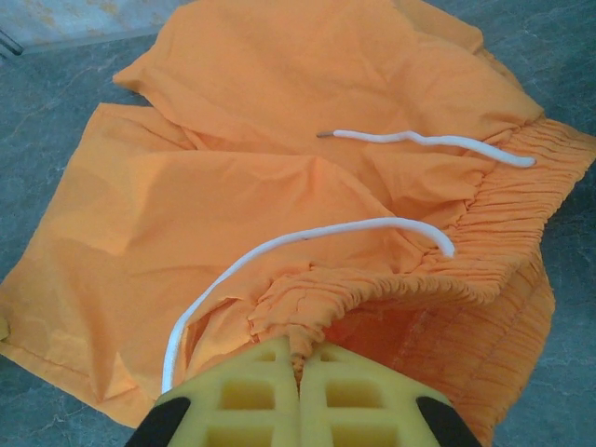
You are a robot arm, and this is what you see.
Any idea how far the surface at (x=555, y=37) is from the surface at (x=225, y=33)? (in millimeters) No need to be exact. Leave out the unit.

303

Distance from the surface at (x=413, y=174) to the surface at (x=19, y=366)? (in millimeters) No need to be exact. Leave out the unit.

404

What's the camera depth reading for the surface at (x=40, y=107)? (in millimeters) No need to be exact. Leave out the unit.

528

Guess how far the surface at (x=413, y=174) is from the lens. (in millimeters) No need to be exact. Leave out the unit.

218

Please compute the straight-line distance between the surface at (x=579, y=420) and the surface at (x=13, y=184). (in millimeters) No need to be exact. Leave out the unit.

620

